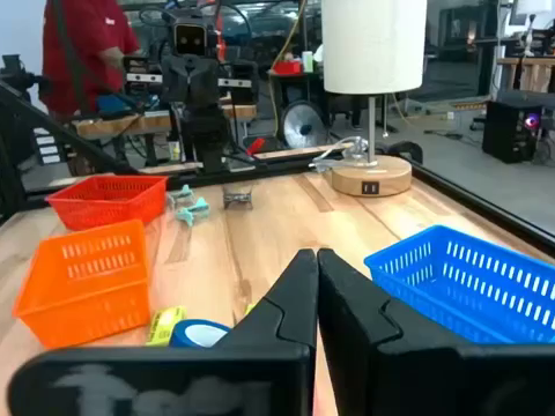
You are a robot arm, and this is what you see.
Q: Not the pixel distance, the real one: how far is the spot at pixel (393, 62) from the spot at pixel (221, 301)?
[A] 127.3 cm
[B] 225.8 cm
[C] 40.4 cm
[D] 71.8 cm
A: C
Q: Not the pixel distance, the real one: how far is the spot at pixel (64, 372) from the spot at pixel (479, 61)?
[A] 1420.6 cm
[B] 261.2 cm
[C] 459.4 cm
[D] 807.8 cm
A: C
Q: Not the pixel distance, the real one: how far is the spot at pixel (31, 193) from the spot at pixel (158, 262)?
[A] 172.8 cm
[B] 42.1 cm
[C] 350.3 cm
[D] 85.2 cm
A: B
